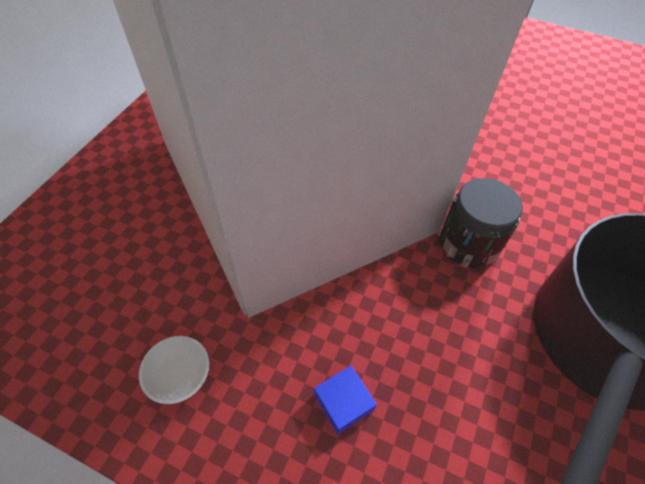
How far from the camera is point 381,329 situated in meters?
0.563

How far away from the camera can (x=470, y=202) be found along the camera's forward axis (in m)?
0.555

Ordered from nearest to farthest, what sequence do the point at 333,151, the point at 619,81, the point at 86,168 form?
1. the point at 333,151
2. the point at 86,168
3. the point at 619,81

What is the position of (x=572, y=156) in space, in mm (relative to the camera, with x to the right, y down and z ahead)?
(415, -141, 742)

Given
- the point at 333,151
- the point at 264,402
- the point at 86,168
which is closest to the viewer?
the point at 333,151

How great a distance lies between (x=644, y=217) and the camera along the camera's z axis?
52.9 centimetres

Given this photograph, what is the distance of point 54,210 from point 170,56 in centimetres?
50.0

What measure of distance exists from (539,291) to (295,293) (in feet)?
1.046

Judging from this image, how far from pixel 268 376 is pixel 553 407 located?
1.086 ft

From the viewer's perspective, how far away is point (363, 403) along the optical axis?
0.484 meters

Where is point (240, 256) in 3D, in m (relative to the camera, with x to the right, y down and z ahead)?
(-0.084, 0.015, 0.458)

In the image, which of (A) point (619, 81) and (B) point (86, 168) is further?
(A) point (619, 81)

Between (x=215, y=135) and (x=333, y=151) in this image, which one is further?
(x=333, y=151)

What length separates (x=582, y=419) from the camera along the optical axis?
0.506 metres

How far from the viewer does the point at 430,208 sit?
1.906 ft

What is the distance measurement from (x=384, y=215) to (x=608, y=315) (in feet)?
1.052

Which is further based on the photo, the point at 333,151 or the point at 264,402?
the point at 264,402

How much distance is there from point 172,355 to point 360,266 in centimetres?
26.6

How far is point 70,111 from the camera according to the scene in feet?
6.333

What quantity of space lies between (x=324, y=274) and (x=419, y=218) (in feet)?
0.476

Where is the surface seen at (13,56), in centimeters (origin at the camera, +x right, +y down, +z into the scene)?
(-148.8, -89.4, 215.0)

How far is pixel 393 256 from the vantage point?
2.052 feet

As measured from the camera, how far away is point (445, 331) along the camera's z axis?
56.3 centimetres
